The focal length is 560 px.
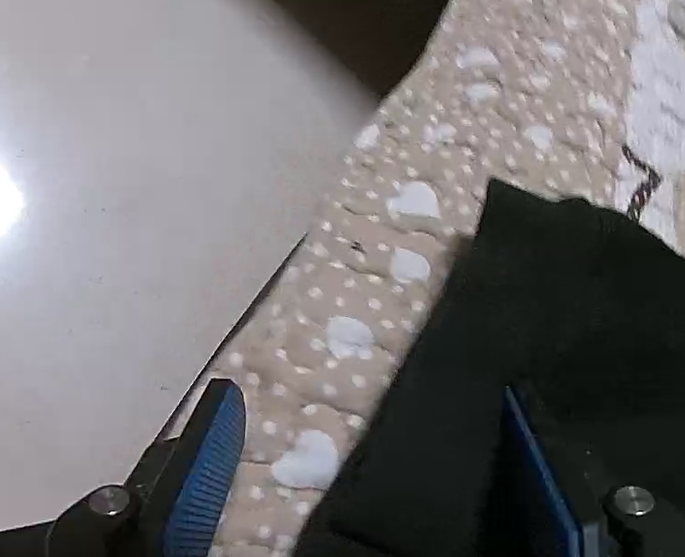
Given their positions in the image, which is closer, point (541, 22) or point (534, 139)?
point (534, 139)

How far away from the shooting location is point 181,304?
1.454 ft

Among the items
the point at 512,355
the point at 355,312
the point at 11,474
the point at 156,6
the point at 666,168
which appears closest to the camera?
the point at 512,355

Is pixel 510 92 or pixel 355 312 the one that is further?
pixel 510 92

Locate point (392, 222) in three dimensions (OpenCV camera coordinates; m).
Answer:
(0.016, -0.018, 0.179)

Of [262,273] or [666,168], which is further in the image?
[262,273]

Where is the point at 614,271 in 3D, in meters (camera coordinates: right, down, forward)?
(0.082, -0.001, 0.153)

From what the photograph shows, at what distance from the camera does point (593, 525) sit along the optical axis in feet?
0.229

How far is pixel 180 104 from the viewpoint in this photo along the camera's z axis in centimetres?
47.6

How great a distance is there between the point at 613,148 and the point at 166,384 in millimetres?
361

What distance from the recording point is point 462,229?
0.179 meters

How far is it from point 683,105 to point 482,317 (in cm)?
19.4

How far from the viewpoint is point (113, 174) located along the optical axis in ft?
1.422

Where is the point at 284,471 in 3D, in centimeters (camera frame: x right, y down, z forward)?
(-1.5, 5.1, 14.0)

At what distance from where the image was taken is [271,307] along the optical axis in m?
0.162

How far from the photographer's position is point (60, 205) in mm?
405

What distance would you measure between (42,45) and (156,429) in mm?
346

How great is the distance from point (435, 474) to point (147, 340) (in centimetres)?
35.1

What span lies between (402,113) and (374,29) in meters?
0.460

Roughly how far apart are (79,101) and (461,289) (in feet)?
1.365

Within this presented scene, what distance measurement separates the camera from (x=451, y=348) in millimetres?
134

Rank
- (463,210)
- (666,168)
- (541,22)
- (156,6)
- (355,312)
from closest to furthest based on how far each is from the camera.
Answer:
(355,312)
(463,210)
(666,168)
(541,22)
(156,6)

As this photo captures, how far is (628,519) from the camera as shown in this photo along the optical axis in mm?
68
